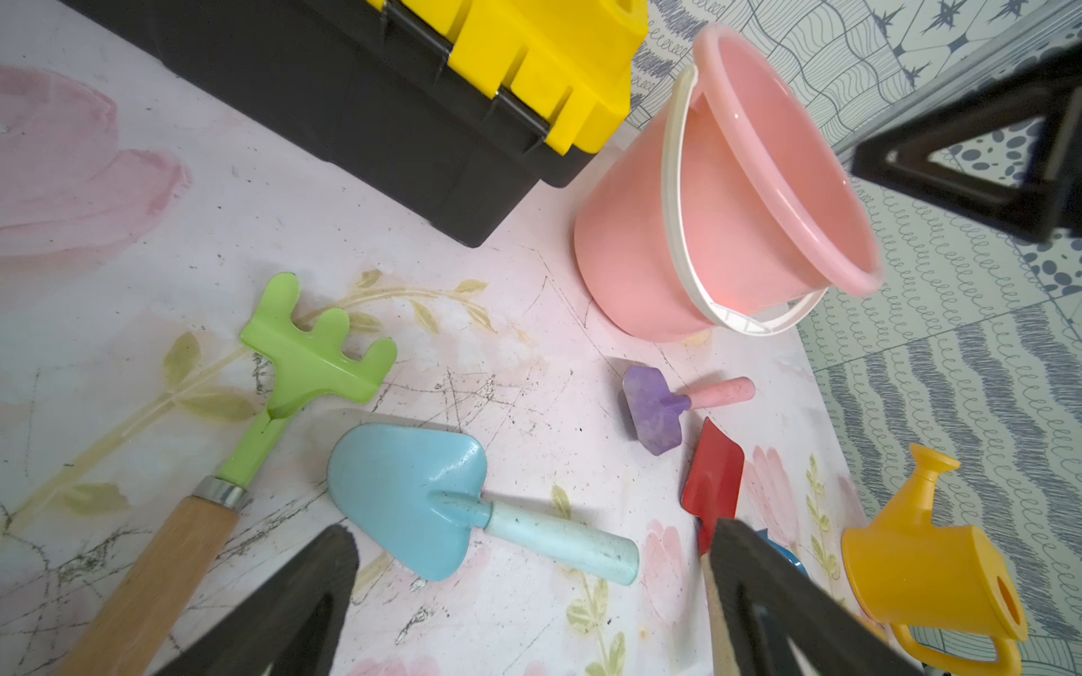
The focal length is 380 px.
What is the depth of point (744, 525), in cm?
9.0
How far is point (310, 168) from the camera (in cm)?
25.3
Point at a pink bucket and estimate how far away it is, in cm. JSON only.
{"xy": [764, 235], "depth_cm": 24.1}
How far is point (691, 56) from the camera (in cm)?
52.8
